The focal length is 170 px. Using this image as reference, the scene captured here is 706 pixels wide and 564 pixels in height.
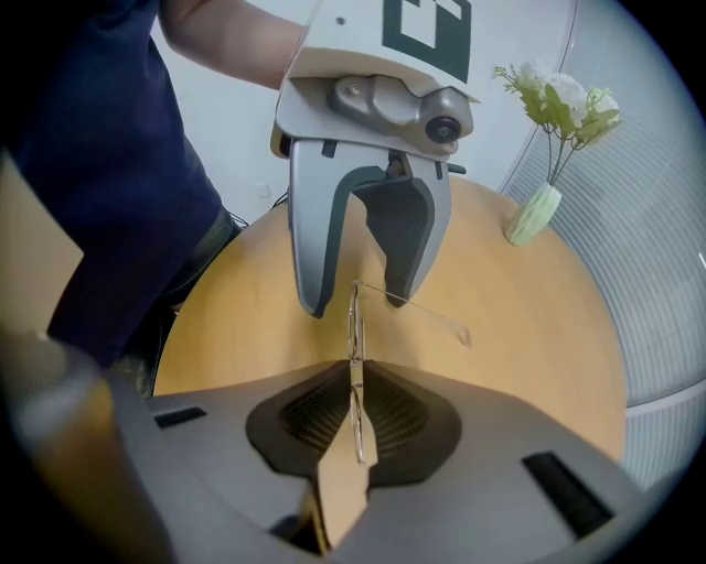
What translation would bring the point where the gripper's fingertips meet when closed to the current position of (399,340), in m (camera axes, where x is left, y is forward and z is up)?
(-0.049, 0.045, -0.007)

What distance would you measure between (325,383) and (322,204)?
0.094 meters

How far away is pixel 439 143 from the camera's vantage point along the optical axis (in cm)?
9.1

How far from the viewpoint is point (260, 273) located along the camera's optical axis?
178 mm

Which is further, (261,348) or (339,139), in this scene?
(261,348)

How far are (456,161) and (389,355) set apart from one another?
1.057 m

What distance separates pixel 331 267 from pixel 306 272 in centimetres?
1.7

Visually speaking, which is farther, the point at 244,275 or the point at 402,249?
the point at 244,275

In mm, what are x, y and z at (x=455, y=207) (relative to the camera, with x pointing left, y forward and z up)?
(-201, 294, 145)

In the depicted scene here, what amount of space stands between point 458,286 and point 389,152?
168 mm

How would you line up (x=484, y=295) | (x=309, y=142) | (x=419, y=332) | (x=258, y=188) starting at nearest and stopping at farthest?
1. (x=309, y=142)
2. (x=419, y=332)
3. (x=484, y=295)
4. (x=258, y=188)

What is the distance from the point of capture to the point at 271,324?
0.152 metres

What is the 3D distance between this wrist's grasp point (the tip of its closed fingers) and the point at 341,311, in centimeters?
6.3

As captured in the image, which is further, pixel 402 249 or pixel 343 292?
pixel 343 292

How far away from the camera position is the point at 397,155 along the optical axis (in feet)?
0.335

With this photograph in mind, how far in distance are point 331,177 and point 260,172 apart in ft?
3.345

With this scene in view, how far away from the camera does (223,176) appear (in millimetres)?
785

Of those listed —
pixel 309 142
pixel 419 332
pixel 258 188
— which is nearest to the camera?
pixel 309 142

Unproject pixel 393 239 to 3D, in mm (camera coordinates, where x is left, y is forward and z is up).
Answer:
(-33, 141, 35)

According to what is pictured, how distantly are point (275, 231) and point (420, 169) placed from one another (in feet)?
0.636

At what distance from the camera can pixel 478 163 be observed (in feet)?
2.287

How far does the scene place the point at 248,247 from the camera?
0.641ft

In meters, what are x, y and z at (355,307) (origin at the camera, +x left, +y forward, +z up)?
(0.000, 0.168, -0.029)

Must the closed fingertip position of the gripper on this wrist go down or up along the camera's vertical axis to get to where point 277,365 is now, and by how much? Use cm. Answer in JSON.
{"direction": "down", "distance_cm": 2.5}

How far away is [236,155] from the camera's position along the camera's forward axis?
2.268 feet

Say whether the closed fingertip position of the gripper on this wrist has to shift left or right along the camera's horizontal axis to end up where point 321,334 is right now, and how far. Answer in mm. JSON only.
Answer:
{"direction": "left", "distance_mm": 26}

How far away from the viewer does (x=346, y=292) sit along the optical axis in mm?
176
